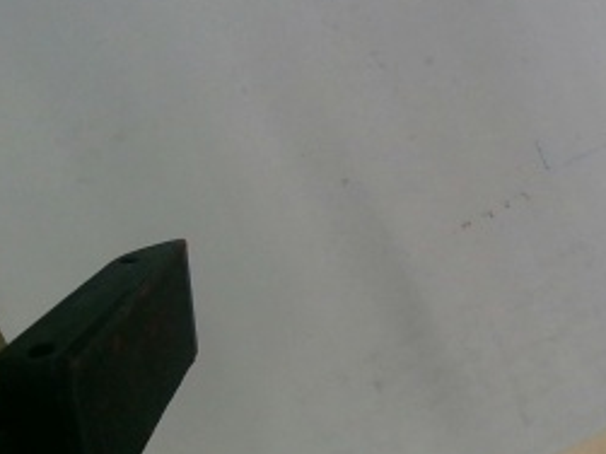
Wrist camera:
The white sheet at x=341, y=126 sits 233mm from the camera.
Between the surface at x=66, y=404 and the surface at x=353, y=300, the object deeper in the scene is the surface at x=353, y=300.
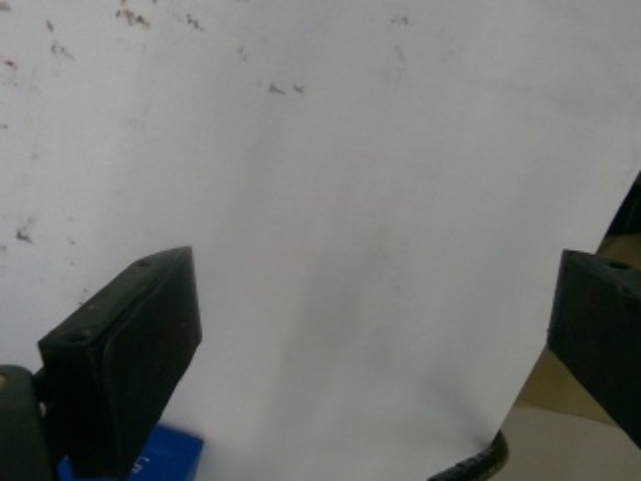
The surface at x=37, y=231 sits 215mm from the camera.
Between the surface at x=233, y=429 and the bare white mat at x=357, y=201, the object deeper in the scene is the surface at x=233, y=429.
